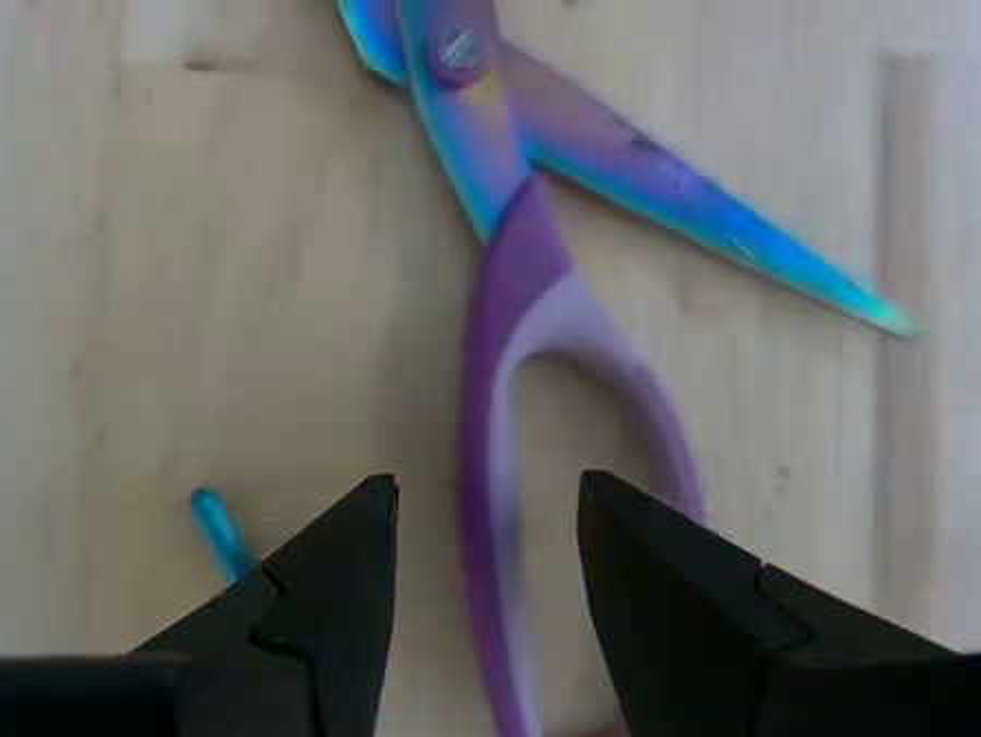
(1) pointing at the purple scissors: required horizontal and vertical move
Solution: 0.1 inches right, 2.3 inches up
